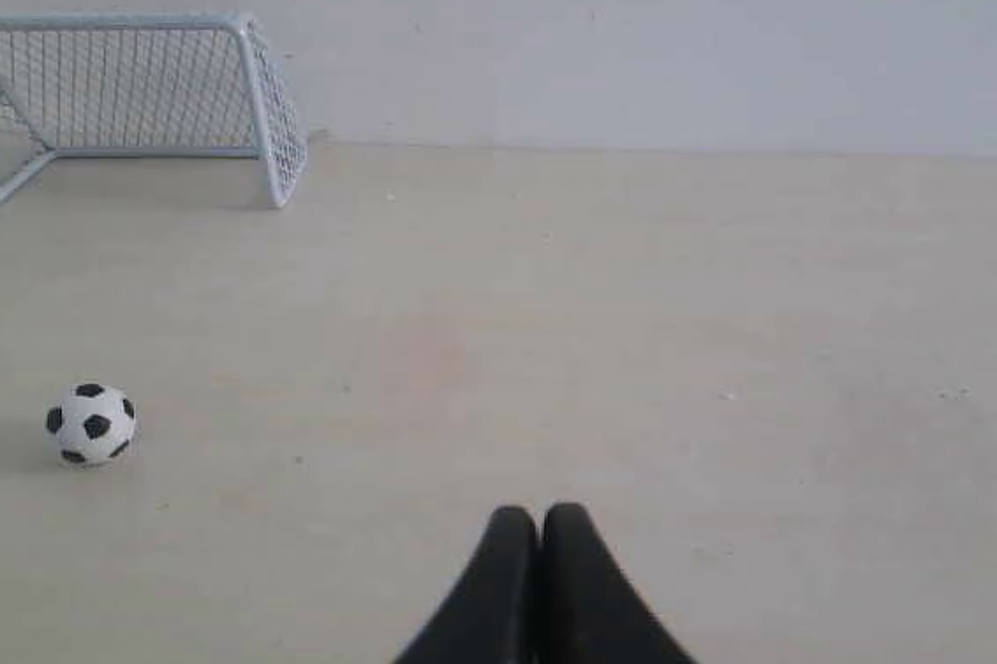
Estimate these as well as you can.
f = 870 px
**Question:** Sideways adjustment for the ball?
**Answer:** 18.9 cm to the left

**Question:** Guess how far the ball is from the lens.
**Answer:** 36.7 cm

